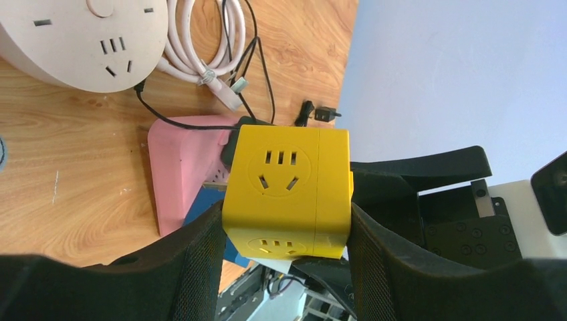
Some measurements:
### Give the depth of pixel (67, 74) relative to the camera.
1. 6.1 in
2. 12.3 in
1. 6.1 in

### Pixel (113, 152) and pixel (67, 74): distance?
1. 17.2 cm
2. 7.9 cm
2. 7.9 cm

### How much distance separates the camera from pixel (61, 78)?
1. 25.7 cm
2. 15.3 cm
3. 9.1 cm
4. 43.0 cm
2. 15.3 cm

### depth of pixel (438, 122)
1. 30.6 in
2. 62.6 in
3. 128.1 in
1. 30.6 in

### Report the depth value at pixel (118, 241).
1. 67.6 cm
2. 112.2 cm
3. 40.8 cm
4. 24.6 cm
4. 24.6 cm

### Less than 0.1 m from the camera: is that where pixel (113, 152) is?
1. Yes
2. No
2. No

